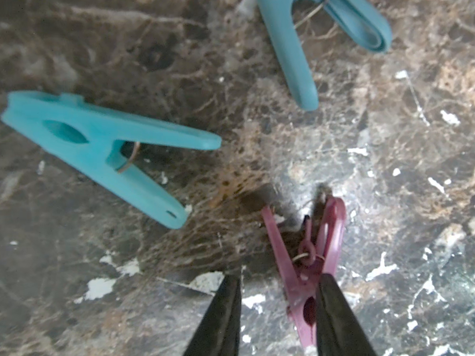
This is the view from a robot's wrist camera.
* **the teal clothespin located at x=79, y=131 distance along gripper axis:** 0.7 centimetres.
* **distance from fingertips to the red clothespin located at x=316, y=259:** 1.8 centimetres.
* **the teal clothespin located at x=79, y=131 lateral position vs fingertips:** 5.6 centimetres to the left.
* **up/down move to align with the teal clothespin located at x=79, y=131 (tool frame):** 5.6 centimetres up.
